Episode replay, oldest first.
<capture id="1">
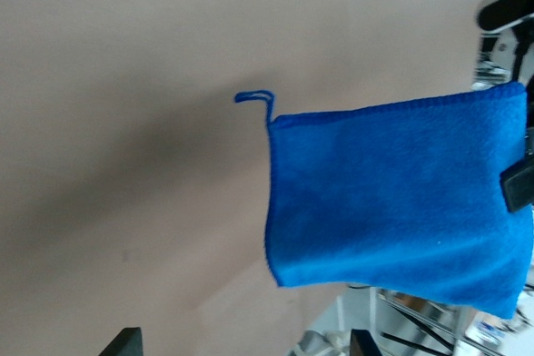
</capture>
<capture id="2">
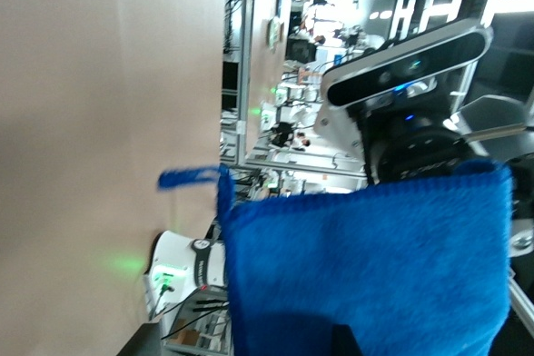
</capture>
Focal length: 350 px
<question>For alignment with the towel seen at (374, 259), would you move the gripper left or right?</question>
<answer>right</answer>
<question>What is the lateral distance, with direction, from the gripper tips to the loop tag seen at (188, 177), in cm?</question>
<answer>2.4 left</answer>
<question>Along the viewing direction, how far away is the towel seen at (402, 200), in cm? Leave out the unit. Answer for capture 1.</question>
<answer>27.9</answer>
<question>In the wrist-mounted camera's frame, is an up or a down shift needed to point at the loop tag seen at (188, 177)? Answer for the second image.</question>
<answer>up</answer>
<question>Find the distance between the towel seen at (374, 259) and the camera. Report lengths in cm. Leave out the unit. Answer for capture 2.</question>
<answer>14.6</answer>
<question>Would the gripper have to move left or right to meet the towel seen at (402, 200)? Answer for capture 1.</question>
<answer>right</answer>
